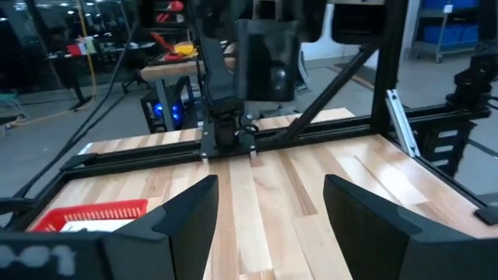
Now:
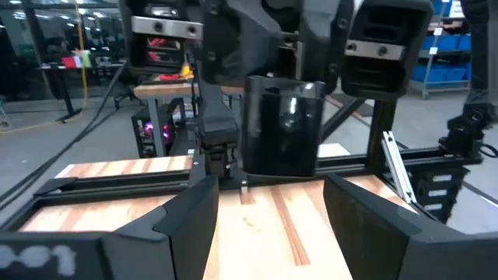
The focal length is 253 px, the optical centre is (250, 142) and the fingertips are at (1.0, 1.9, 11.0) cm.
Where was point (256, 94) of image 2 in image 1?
[242, 36]
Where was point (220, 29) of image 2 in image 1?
out of view
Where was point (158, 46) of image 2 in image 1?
[163, 10]
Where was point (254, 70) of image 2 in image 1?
[241, 14]
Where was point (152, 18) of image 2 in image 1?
out of view
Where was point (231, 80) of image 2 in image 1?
[226, 32]
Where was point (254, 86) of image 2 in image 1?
[240, 29]
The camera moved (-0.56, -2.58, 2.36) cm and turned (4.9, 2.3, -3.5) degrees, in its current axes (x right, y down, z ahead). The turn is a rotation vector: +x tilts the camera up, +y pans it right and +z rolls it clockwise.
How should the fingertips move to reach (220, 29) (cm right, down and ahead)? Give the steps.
Same point in image 1: out of view, so can't triangulate
Estimated depth: about 14.2 cm
Right of the camera = (x - centre x) * depth / focal length = (220 - 250) * 14.2 / 253 = -1.7 cm
Down from the camera = (y - centre y) * depth / focal length = (29 - 142) * 14.2 / 253 = -6.3 cm
From the fingertips = (right, down, depth) - fingertips = (-1.7, -6.3, 14.2) - (1.0, 1.9, 11.0) = (-2.7, -8.2, 3.2) cm
Between the fingers? no
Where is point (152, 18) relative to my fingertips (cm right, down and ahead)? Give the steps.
Same point in image 1: out of view, so can't triangulate
Estimated depth: about 15.2 cm
Right of the camera: about -5.9 cm
Down from the camera: about -7.6 cm
From the fingertips = (right, down, depth) - fingertips = (-5.9, -7.6, 15.2) - (1.0, 1.9, 11.0) = (-6.9, -9.5, 4.2) cm
Between the fingers? no
